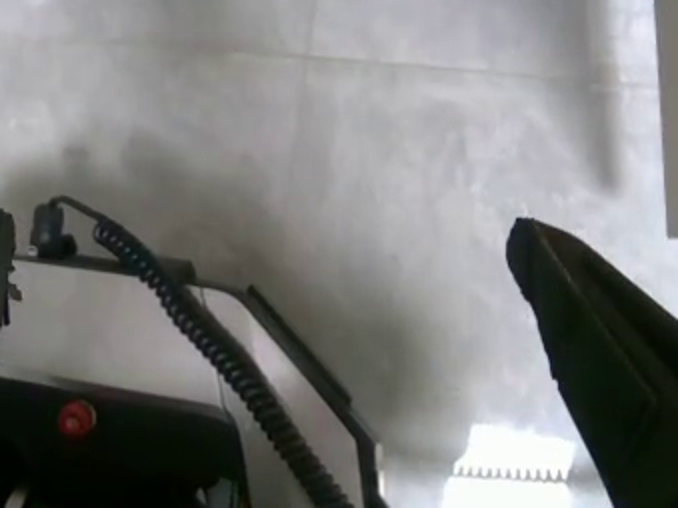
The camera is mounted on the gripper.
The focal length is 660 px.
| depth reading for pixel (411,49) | 71.4 cm |
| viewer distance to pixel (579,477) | 72.4 cm |
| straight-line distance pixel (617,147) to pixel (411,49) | 22.4 cm |
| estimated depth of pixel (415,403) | 73.5 cm |
